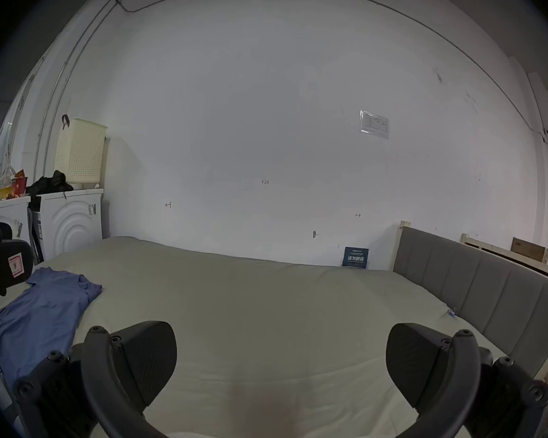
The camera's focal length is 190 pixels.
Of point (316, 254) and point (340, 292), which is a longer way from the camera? point (316, 254)
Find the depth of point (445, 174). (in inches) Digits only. 42.2
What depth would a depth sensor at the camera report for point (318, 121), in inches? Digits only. 42.0
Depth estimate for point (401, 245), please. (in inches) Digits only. 40.5
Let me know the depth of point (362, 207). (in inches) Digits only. 44.3
